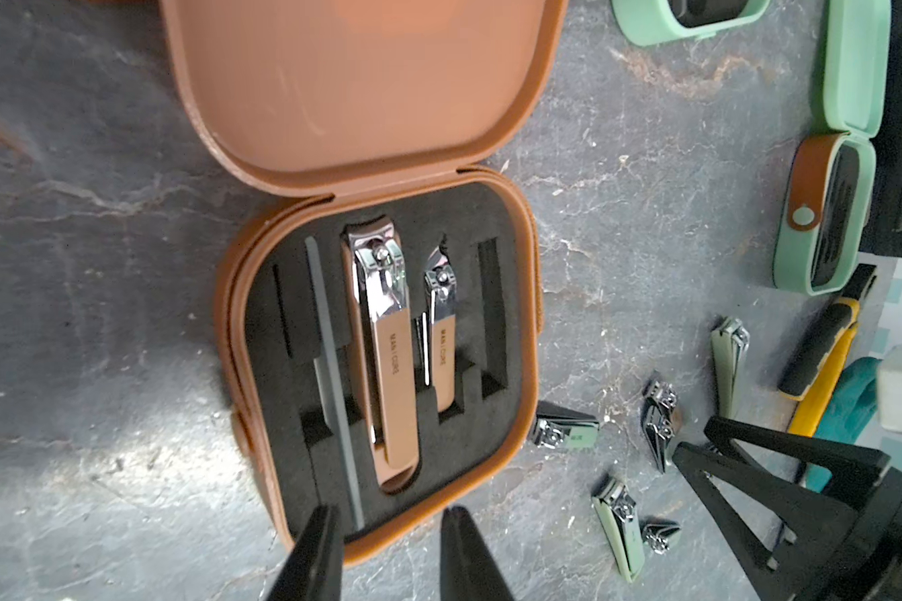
[request] fingertips—the black foam insert @ x=465, y=216 distance?
a. 41 centimetres
b. 15 centimetres
c. 25 centimetres
d. 9 centimetres
[reply] d
[request] Does the TCP fall short of the brown rounded-square hinged case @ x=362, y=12 after 8.9 centimetres along its heading?
a. Yes
b. No
[reply] b
[request] To get the tool pointing straight at the brown rounded-square hinged case, which way do I go and by how much?
a. 1 centimetre to the left and 9 centimetres up
b. 1 centimetre to the left and 9 centimetres down
[reply] a
